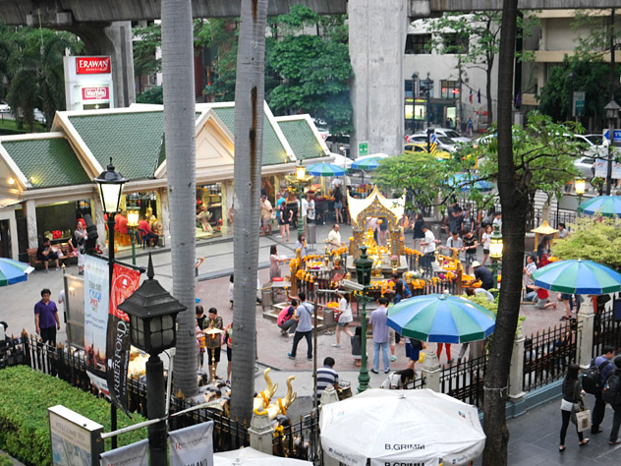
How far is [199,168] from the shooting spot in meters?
30.6

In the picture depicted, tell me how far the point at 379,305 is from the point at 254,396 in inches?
184

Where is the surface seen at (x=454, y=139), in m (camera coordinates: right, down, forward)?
(9.35, -6.09, 57.17)

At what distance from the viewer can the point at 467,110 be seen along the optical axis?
6928cm

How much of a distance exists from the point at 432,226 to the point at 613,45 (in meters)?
26.7

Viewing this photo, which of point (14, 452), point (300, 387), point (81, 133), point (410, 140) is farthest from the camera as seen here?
point (410, 140)

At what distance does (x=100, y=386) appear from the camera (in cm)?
1162

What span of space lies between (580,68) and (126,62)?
1211 inches

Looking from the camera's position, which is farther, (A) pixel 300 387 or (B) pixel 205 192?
(B) pixel 205 192

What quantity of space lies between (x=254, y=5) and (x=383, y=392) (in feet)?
20.5

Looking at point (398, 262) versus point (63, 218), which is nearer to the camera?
point (398, 262)

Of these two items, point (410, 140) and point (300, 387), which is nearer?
point (300, 387)

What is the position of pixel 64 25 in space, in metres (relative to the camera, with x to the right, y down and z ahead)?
(-15.55, -13.13, 56.16)

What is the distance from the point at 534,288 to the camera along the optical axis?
23.6 m

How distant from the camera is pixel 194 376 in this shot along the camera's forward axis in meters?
14.6

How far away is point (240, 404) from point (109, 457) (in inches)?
206

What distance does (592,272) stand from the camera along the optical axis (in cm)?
1786

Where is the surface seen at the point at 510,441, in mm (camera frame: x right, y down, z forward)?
(3468, 3622, 15188)

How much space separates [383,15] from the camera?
1717 inches

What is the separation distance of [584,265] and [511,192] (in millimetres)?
6646

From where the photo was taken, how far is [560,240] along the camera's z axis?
21611mm

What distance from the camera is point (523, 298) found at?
2351cm

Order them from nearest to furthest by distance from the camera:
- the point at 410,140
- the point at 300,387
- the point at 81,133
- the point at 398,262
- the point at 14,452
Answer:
1. the point at 14,452
2. the point at 300,387
3. the point at 398,262
4. the point at 81,133
5. the point at 410,140
